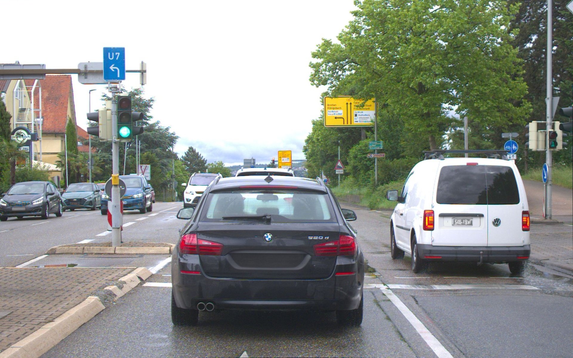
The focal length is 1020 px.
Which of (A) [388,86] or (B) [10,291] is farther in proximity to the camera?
(A) [388,86]

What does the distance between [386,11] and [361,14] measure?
2517 mm

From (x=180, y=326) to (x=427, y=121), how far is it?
145 feet

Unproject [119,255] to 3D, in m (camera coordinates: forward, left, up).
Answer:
(18.53, 3.00, -1.44)

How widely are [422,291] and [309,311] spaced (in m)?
5.02

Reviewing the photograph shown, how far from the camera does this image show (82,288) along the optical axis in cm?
1230

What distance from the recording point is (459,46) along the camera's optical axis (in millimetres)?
50080

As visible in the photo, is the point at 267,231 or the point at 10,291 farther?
the point at 10,291

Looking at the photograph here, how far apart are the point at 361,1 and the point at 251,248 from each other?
46.3 metres

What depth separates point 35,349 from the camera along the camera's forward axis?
8.19 metres

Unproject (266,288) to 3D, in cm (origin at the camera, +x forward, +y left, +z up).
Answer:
(870, 16, -95)

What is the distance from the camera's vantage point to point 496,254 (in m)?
14.7

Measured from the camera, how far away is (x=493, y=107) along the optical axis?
50.5 m

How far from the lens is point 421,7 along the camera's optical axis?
161ft

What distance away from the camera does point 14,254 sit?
1936 centimetres

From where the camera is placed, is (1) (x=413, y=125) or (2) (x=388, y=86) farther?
(1) (x=413, y=125)

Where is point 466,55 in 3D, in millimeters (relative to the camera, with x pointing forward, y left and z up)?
(51292, -9102, 5969)

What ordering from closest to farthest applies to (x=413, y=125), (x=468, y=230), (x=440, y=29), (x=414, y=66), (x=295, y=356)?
(x=295, y=356) → (x=468, y=230) → (x=440, y=29) → (x=414, y=66) → (x=413, y=125)

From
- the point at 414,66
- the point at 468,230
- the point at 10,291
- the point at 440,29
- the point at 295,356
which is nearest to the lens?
the point at 295,356

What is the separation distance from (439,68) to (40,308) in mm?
41403

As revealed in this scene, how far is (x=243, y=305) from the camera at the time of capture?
28.7 ft

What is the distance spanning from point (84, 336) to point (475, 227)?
7158 mm

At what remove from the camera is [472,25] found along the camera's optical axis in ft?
158
